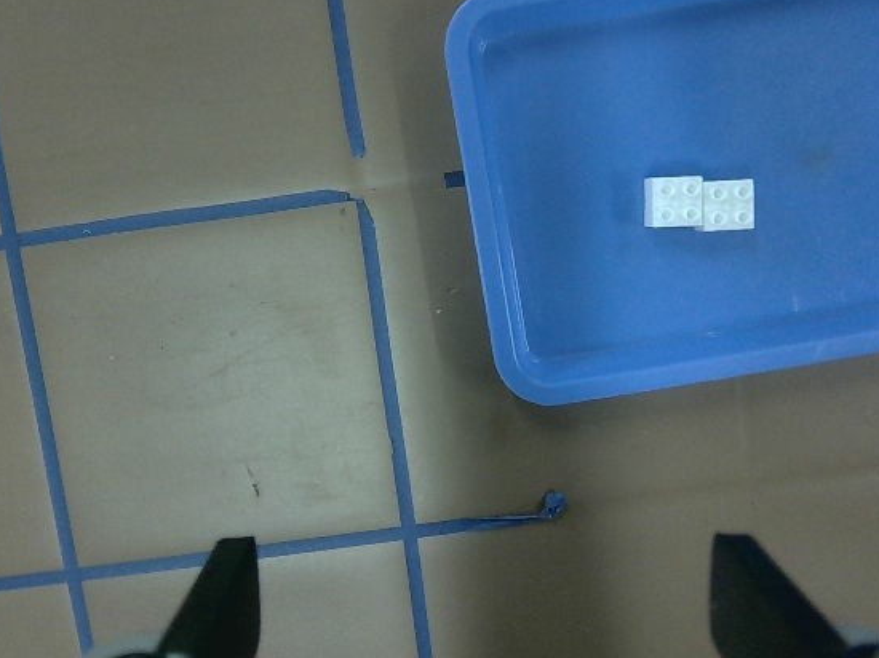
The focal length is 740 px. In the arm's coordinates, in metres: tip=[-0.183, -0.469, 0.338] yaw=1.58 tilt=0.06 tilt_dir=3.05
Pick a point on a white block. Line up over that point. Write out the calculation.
White block: at (673, 198)
Spot straight below the gripper: (450, 333)
Error right in the image ~ 0.145 m
Error up in the image ~ 0.088 m
Image right, in the arm's axes = (cos(yaw), sin(yaw)) = (cos(1.58), sin(1.58)) = (-0.009, 1.000)
Image up, in the arm's axes = (-sin(yaw), cos(yaw)) = (-1.000, -0.009)
Move = error right * image right + error up * image up = 0.145 * (-0.009, 1.000) + 0.088 * (-1.000, -0.009) = (-0.089, 0.144) m
Goal = tip + move = (-0.183, -0.469) + (-0.089, 0.144) = (-0.272, -0.325) m
Distance to move = sqrt((-0.089)**2 + 0.144**2) = 0.169 m
Lined up before moving (within 0.02 m)? 0.169 >= 0.02, so no
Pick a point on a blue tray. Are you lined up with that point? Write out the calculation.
Blue tray: at (775, 63)
Spot straight below the gripper: (450, 333)
Error right in the image ~ 0.218 m
Error up in the image ~ 0.177 m
Image right, in the arm's axes = (cos(yaw), sin(yaw)) = (cos(1.58), sin(1.58)) = (-0.009, 1.000)
Image up, in the arm's axes = (-sin(yaw), cos(yaw)) = (-1.000, -0.009)
Move = error right * image right + error up * image up = 0.218 * (-0.009, 1.000) + 0.177 * (-1.000, -0.009) = (-0.179, 0.216) m
Goal = tip + move = (-0.183, -0.469) + (-0.179, 0.216) = (-0.362, -0.253) m
Distance to move = sqrt((-0.179)**2 + 0.216**2) = 0.281 m
Lined up (within 0.02 m)? 0.281 >= 0.02, so no
